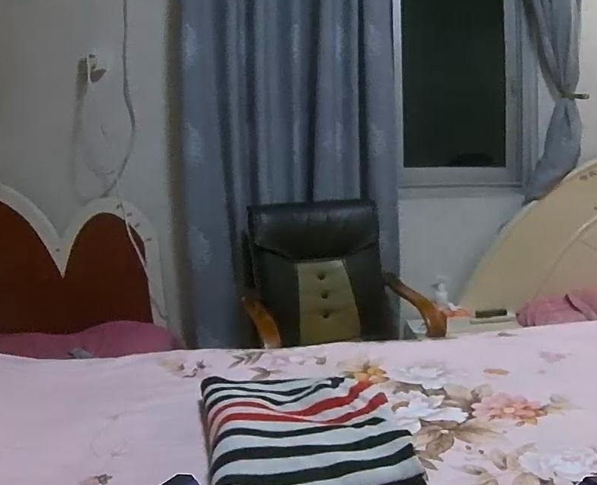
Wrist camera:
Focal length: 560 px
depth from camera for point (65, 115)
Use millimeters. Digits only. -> 2000
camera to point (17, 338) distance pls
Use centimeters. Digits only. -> 193.2
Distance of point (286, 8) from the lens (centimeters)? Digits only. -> 190.2
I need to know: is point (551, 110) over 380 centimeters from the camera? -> no
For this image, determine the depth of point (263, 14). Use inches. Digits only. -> 73.7
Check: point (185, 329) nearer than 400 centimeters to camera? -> yes
